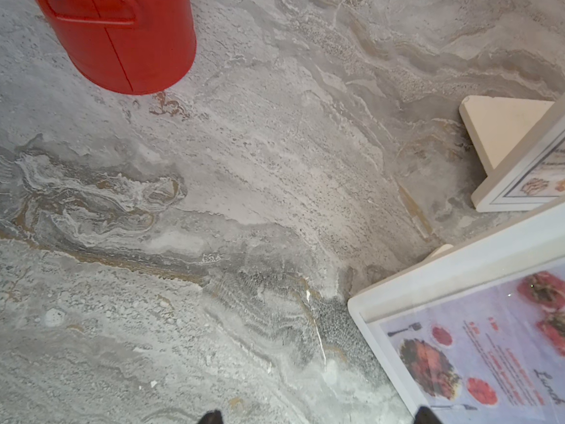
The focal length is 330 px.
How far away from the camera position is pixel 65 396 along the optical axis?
0.20 meters

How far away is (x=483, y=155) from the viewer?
0.27 m

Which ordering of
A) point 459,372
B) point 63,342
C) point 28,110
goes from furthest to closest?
point 28,110 > point 63,342 > point 459,372

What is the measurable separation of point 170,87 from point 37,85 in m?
0.09

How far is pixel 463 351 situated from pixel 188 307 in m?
0.17

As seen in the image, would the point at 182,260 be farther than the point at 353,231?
No

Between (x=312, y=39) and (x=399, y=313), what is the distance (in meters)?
0.23

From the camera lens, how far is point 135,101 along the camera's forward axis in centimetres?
25.8

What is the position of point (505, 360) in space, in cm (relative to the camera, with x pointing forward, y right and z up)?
(14.1, 10.7, -6.7)

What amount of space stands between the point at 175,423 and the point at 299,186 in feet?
0.56

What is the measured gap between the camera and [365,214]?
0.840 ft

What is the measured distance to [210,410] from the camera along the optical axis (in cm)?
20.4

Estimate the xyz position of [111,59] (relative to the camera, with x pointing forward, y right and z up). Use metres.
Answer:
(0.228, -0.106, 0.089)

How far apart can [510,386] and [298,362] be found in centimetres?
12.6

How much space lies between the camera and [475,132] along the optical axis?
0.28 metres

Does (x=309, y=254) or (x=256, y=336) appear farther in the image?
(x=309, y=254)

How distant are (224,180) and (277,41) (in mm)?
128

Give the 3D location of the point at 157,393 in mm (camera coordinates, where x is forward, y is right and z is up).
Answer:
(204, -76, -105)

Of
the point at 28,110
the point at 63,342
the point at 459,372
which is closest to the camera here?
the point at 459,372

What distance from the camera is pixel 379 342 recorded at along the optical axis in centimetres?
21.4

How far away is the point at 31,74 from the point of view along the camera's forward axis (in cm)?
25.3

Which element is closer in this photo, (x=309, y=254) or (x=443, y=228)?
(x=309, y=254)

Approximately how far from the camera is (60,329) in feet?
0.68
